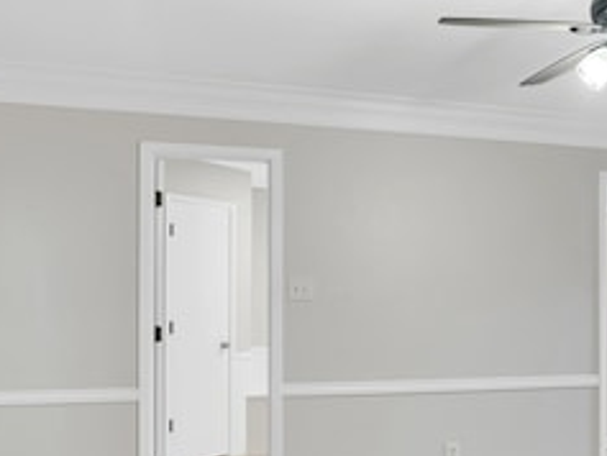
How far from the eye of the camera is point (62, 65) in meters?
4.35

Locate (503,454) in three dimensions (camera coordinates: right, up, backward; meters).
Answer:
(1.22, -1.39, -4.64)

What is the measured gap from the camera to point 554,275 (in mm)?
4812

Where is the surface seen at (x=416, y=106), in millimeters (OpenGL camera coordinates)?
(679, 698, -4701)

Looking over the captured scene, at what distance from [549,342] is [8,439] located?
3.05 metres

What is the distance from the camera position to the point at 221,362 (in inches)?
259

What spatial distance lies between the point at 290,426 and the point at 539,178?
2.14 m

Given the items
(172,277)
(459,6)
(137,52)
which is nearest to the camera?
(459,6)

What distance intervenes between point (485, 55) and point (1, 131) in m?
2.45

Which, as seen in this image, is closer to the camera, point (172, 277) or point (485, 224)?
point (485, 224)

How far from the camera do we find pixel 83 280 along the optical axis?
4424mm

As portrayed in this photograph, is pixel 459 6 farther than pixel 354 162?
No

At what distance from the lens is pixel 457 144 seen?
481 centimetres

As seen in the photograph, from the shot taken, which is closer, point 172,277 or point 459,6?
point 459,6

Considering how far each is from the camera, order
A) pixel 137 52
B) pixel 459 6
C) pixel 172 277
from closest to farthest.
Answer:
pixel 459 6 < pixel 137 52 < pixel 172 277

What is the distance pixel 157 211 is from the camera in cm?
456

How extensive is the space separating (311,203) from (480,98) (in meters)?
1.13

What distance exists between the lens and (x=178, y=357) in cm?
611

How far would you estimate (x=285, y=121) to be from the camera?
4661mm

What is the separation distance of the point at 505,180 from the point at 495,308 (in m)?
0.79

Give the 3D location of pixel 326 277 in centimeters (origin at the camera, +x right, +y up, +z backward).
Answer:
(15, -29, -461)

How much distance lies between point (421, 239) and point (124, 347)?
1.75 metres

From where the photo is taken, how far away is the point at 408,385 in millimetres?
4596
